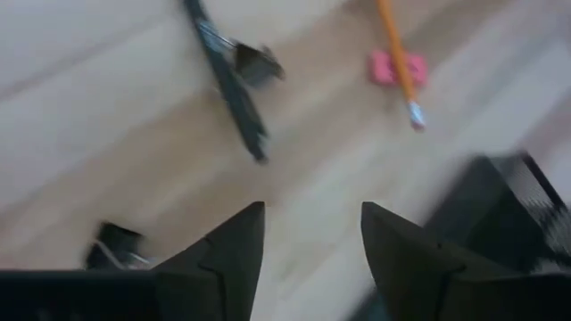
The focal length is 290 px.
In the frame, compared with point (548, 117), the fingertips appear lower.
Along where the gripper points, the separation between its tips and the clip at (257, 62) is 6cm.
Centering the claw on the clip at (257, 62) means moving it 3cm to the left and 5cm up.
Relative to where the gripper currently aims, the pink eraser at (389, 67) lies 6cm to the right and 5cm up.
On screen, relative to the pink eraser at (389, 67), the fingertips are lower.
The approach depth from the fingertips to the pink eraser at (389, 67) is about 12cm.
